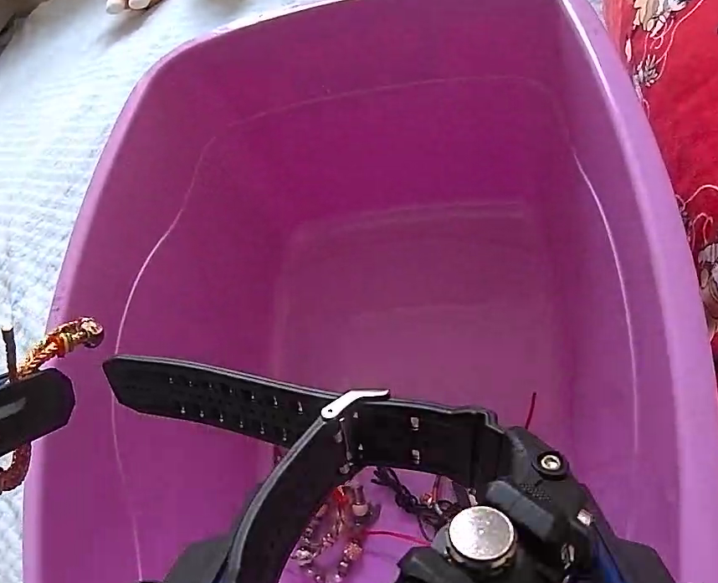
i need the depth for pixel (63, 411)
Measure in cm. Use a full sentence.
By my estimate, pixel (63, 411) is 13.8 cm from the camera.
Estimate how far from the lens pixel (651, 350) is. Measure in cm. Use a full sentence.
The camera sees pixel (651, 350) at a depth of 14.4 cm.
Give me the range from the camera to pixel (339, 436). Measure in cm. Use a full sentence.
In camera coordinates, pixel (339, 436) has a depth of 10.9 cm.
